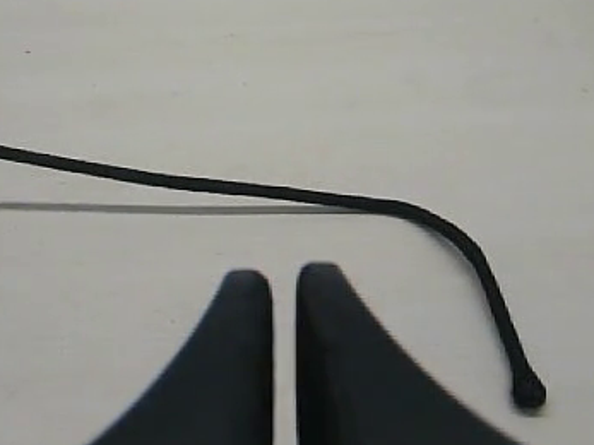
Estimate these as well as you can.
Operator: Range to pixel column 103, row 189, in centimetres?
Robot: 43.8 cm or so.
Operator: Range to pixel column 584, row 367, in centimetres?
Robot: 36.4 cm or so.
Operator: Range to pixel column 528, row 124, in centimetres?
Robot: 50.0 cm or so.
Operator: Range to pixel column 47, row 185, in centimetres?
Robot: 43.9 cm or so.
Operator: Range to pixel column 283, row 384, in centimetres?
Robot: 34.9 cm or so.
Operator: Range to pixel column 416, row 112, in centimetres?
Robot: 50.5 cm or so.
